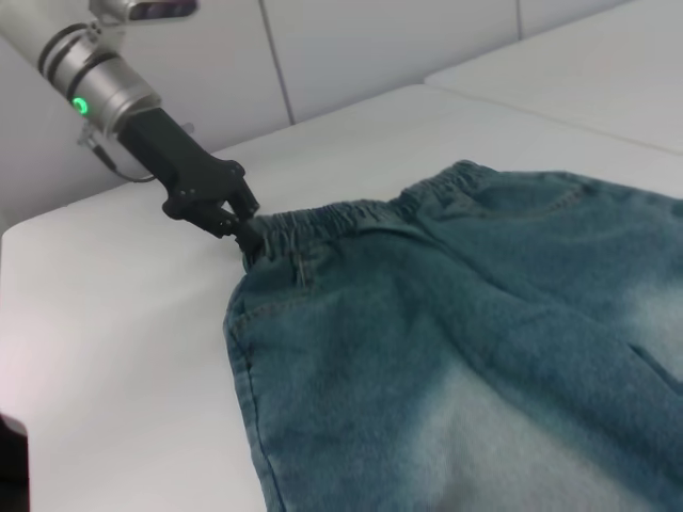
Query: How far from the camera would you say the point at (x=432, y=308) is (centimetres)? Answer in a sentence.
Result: The photo places the point at (x=432, y=308) at a depth of 44.7 centimetres.
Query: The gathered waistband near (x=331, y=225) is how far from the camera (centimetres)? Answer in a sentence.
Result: The gathered waistband near (x=331, y=225) is at a depth of 55.8 centimetres.
